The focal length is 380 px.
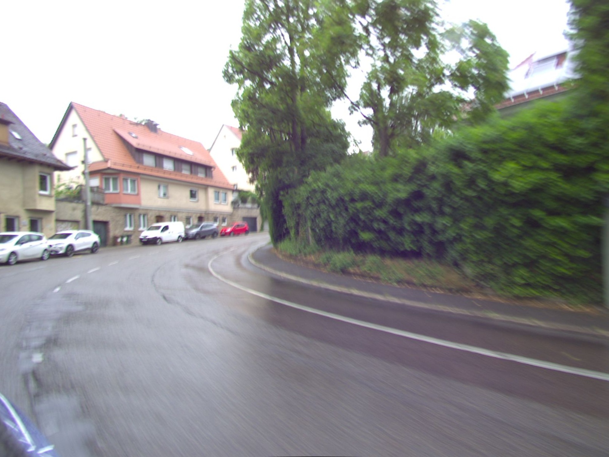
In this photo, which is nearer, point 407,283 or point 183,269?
point 407,283

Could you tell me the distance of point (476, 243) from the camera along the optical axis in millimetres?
8503

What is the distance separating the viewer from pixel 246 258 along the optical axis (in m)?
19.1

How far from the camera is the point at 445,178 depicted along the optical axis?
29.4ft

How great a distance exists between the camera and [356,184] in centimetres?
1209

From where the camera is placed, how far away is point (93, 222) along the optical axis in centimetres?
3161

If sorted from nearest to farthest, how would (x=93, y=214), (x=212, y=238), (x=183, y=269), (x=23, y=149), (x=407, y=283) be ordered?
(x=407, y=283) < (x=183, y=269) < (x=23, y=149) < (x=93, y=214) < (x=212, y=238)

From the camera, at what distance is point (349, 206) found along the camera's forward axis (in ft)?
41.8

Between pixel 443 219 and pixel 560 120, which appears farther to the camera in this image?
pixel 443 219

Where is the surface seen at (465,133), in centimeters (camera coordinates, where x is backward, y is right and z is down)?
(-823, 355, -202)

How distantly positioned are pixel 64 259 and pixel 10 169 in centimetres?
691

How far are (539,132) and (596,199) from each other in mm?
1577

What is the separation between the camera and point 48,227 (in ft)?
86.3

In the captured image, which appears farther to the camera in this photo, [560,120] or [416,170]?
[416,170]

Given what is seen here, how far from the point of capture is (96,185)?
33.6 metres

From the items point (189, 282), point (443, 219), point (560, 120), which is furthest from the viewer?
point (189, 282)

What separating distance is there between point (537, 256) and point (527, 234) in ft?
1.53

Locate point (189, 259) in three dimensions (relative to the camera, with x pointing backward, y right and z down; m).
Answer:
(-20.15, -6.01, 1.57)

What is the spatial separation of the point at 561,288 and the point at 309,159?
11.0 metres

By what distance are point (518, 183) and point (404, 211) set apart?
355 cm

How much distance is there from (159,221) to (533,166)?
36737 mm

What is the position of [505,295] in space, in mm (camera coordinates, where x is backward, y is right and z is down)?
(-7944, 4270, 1385)

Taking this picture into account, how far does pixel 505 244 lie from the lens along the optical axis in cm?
805
